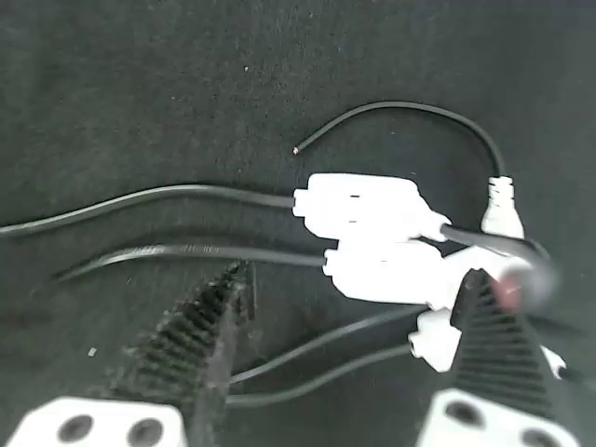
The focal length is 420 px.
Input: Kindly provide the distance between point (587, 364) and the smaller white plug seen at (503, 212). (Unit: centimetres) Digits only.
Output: 13.5
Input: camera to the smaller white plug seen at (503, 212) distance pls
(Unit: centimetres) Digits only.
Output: 22.3
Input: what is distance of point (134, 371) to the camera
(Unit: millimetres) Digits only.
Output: 86
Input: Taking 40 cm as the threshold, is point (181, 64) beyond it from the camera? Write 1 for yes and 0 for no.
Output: 0
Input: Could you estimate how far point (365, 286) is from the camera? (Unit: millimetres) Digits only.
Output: 211
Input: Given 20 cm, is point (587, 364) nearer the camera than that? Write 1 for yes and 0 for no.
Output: 0
